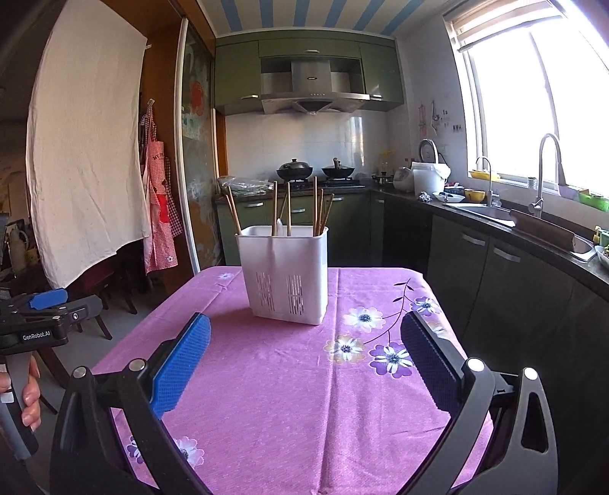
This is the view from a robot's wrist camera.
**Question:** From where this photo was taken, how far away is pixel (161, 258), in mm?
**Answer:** I'd estimate 1209 mm.

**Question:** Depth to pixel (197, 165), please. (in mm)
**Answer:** Somewhere near 1464 mm.

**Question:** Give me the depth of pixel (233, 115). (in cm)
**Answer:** Roughly 204.2 cm from the viewpoint.

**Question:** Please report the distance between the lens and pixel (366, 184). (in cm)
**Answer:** The depth is 200.9 cm.

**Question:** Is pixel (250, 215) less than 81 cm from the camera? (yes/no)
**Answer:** No

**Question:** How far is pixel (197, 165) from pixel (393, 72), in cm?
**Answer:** About 198.2 cm apart.

